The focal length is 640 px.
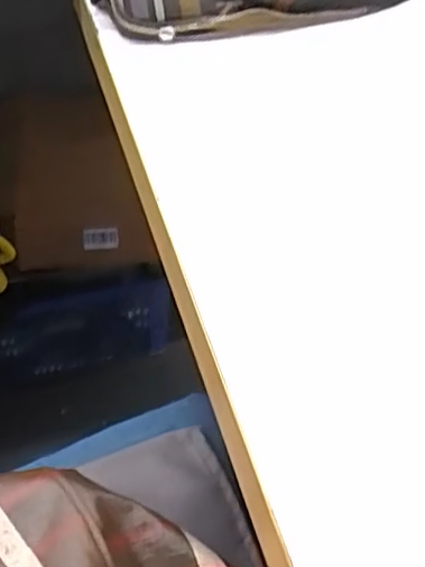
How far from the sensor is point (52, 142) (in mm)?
844

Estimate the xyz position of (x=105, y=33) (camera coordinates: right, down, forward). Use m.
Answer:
(-0.078, -0.169, 0.493)

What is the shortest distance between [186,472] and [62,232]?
59.5 centimetres

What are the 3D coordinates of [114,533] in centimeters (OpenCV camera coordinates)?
(-5.4, 13.9, 33.5)

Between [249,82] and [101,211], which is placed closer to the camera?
[249,82]

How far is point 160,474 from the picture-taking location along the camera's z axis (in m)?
0.403

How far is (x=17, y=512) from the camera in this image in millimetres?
327

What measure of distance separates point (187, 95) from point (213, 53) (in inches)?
1.53

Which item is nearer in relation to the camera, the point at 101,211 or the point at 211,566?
the point at 211,566

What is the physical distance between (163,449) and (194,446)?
0.023 m

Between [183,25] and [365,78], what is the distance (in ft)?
0.503

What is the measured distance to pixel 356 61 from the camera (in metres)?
0.541

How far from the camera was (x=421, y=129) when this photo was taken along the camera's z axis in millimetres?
579

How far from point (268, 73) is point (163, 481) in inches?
12.44

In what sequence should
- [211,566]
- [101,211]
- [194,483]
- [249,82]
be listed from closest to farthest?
[211,566] < [194,483] < [249,82] < [101,211]

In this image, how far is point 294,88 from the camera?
21.55 inches

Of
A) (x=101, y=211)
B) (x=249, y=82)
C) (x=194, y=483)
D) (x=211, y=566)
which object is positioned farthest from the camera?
(x=101, y=211)

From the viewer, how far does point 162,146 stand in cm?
56.7

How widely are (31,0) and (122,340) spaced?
661 mm

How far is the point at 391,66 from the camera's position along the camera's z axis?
548 millimetres

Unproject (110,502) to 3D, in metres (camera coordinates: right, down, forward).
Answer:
(-0.058, 0.124, 0.346)

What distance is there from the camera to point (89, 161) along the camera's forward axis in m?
0.872

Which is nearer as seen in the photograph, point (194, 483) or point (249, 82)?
point (194, 483)
